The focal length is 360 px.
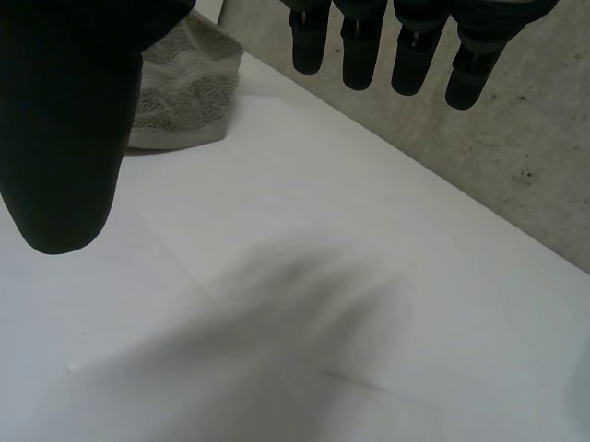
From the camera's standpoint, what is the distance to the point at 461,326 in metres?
0.282

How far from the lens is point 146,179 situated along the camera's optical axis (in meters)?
0.282

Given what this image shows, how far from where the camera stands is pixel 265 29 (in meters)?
0.848

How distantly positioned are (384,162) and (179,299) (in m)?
0.429

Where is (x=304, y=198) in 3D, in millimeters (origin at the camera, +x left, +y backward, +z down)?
(-12, -347, -19)

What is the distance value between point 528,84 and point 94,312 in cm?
63.5

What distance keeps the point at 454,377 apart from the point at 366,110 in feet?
1.916

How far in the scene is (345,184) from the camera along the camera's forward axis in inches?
16.32

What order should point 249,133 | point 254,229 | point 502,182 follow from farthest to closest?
point 502,182 → point 249,133 → point 254,229

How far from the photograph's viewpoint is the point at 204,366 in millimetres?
185

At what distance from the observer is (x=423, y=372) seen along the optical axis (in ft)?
0.764

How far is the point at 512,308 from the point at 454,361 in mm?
125

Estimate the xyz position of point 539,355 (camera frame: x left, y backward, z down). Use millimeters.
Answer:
(-200, -290, 111)

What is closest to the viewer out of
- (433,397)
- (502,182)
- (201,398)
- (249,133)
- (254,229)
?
(201,398)

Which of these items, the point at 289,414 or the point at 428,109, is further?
the point at 428,109

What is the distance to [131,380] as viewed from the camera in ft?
0.548

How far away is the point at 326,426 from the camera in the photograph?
0.181 metres

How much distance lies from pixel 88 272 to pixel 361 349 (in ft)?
0.559

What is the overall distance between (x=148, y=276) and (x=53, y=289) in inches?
1.89

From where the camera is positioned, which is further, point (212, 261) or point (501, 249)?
point (501, 249)

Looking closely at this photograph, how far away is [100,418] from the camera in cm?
15.1

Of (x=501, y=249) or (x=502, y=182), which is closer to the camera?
(x=501, y=249)

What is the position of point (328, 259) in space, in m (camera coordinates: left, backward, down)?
(-0.029, -0.287, 0.032)
